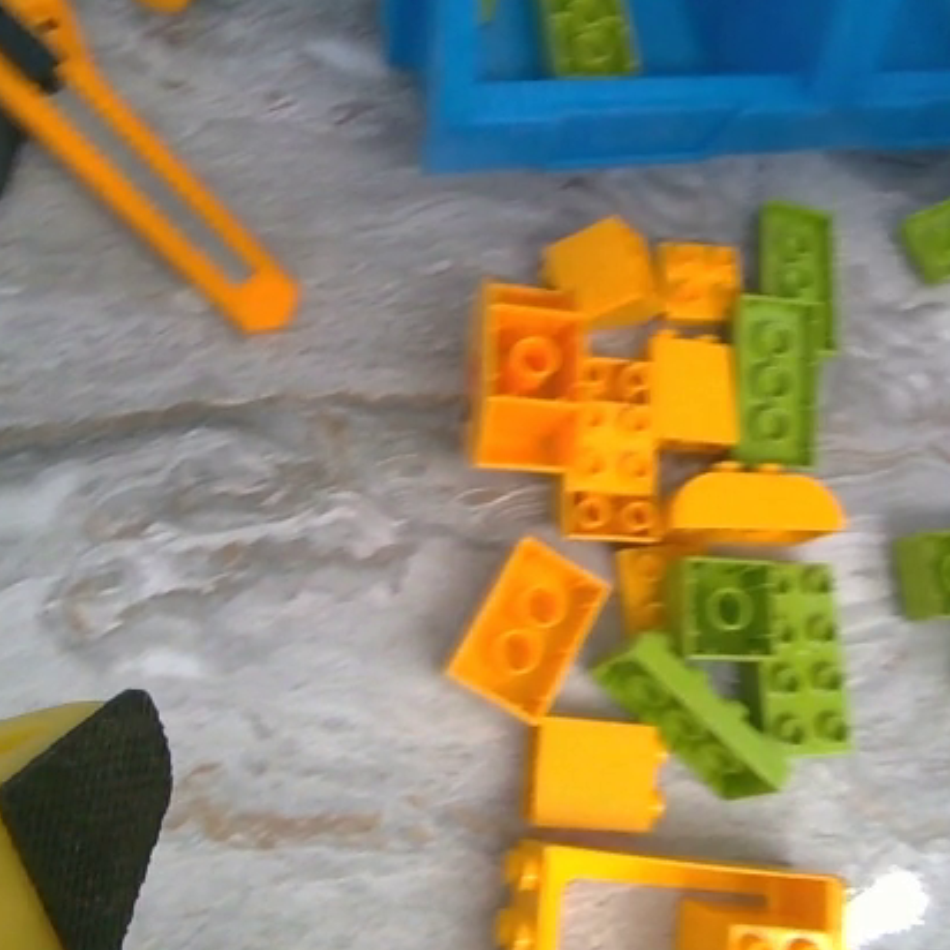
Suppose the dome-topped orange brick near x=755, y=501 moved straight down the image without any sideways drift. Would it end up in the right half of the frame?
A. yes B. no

A

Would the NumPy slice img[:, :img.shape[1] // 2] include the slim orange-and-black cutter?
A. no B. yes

B

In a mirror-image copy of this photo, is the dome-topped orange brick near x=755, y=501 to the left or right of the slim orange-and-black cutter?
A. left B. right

A

